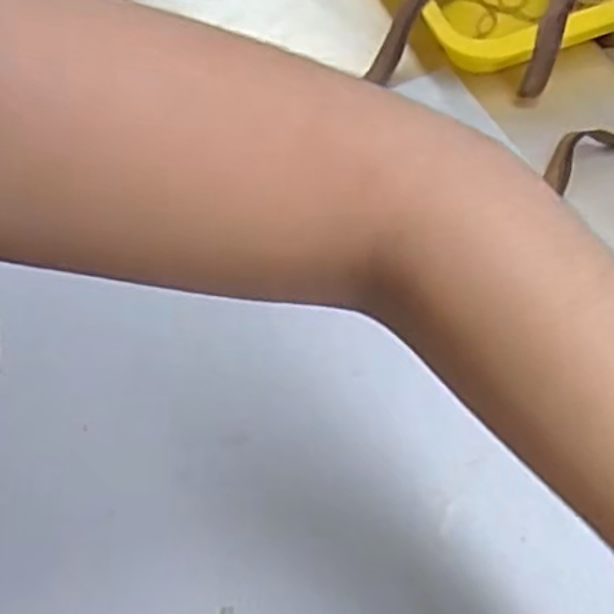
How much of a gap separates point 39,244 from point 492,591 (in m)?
0.280

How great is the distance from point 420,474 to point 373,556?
4.5cm

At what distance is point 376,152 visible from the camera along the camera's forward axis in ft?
0.710

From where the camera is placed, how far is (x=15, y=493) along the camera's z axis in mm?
444

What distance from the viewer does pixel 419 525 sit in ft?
1.384

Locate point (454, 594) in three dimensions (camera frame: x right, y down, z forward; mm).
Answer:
(72, 134, 406)

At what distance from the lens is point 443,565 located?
0.412 meters

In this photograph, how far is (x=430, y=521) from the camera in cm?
42.1

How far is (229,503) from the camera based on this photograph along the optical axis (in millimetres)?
434

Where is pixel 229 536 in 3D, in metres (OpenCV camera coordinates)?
(-0.034, 0.107, 0.427)

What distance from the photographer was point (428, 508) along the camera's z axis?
0.424 m

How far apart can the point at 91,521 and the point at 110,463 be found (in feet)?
0.092

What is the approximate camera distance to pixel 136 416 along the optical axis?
45.8 cm

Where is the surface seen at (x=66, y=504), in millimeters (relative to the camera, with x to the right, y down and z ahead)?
(-111, 92, 439)

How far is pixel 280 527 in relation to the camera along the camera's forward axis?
428 millimetres
